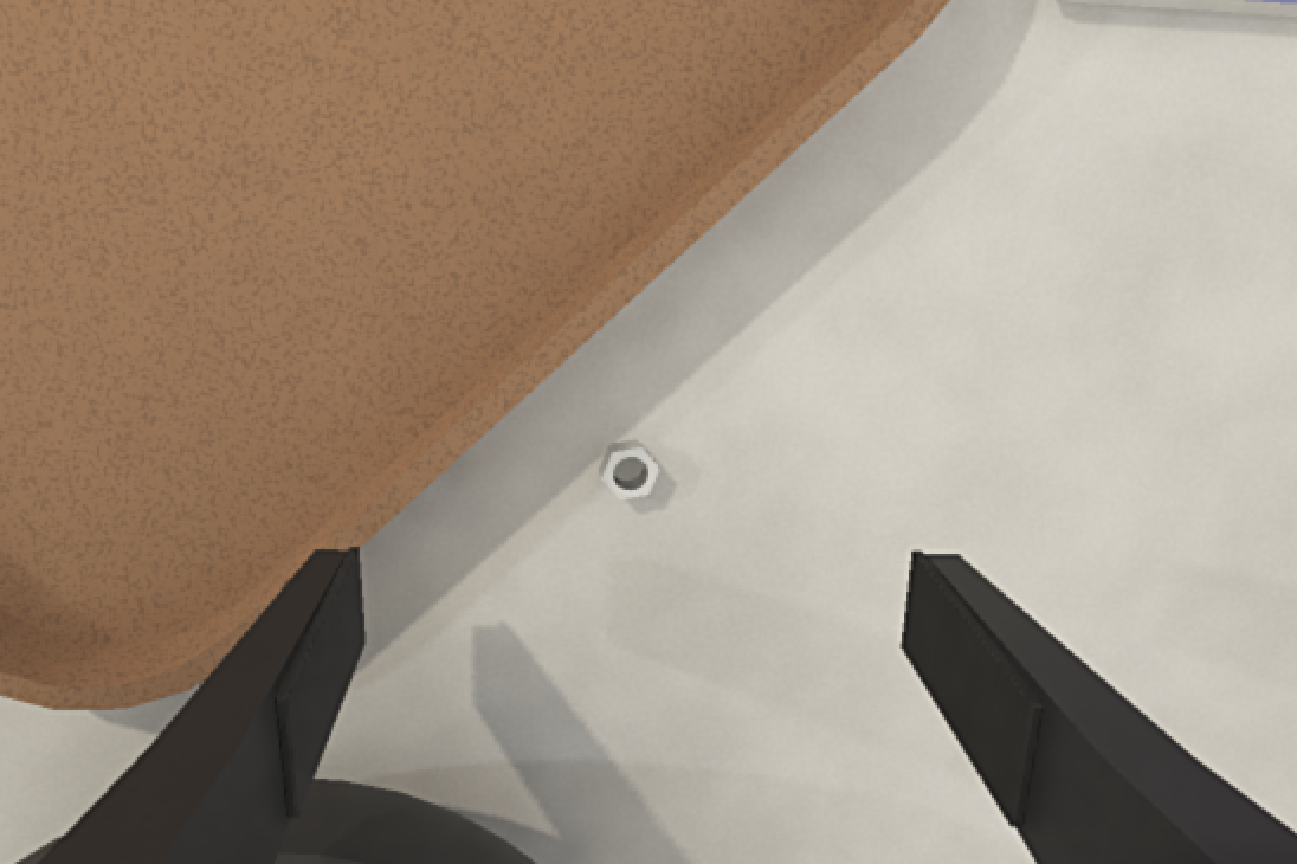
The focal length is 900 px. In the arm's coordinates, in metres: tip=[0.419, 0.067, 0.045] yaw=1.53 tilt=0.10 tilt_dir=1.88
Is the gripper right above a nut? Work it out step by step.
Nut: at (628, 486)
Going straight down, the gripper lands at: (606, 515)
Error right in the image: about 0.004 m
Error up in the image: about 0.007 m
Image right, in the arm's axes = (cos(yaw), sin(yaw)) = (cos(1.53), sin(1.53)) = (0.041, 0.999)
Image up, in the arm's axes = (-sin(yaw), cos(yaw)) = (-0.999, 0.041)
Move = error right * image right + error up * image up = 0.004 * (0.041, 0.999) + 0.007 * (-0.999, 0.041) = (-0.007, 0.004) m
Target = tip + move = (0.419, 0.067) + (-0.007, 0.004) = (0.412, 0.071) m
Distance to move = sqrt((-0.007)^2 + 0.004^2) = 0.008 m
Lined up (within 0.02 m)? 0.008 < 0.02, so yes
